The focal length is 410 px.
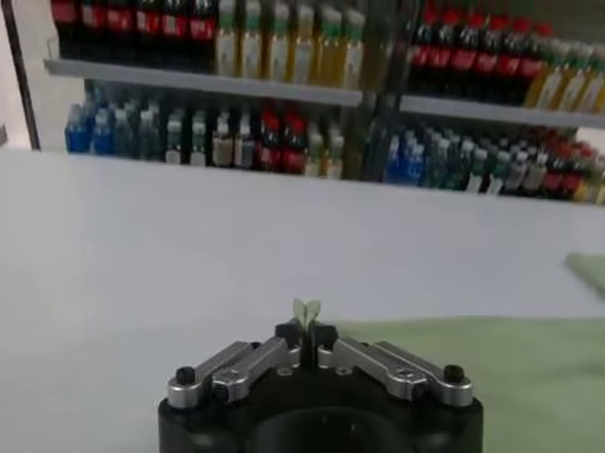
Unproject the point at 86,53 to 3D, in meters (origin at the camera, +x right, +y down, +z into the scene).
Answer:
(-0.600, -0.481, 1.100)

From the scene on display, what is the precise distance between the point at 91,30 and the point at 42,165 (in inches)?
34.78

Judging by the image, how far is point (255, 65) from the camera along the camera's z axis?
1.158 m

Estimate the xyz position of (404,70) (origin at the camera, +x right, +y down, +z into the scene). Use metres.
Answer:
(0.266, -0.406, 1.080)

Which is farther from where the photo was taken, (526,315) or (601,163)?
(601,163)

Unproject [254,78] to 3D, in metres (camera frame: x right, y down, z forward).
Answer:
(-0.140, -0.428, 1.172)

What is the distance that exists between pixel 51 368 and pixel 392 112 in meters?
1.085

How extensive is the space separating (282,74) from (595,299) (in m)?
1.021

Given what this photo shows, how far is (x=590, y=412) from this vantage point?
0.238 metres

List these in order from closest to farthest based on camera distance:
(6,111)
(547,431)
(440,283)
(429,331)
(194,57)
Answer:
(547,431)
(429,331)
(440,283)
(194,57)
(6,111)

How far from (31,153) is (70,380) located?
310 mm

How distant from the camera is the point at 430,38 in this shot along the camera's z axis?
119.0 centimetres

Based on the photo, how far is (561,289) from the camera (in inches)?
13.51

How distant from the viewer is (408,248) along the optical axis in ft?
1.192

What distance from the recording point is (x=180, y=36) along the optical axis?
3.611ft

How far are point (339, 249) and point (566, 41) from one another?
4.466 feet

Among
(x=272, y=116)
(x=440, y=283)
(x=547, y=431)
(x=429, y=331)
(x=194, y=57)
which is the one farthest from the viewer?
(x=272, y=116)

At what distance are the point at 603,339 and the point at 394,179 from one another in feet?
3.585

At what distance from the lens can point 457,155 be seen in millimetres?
1346

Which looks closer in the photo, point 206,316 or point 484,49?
point 206,316

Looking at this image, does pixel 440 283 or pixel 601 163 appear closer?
pixel 440 283

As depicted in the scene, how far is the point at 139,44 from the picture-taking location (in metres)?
1.111

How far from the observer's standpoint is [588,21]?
1540 mm
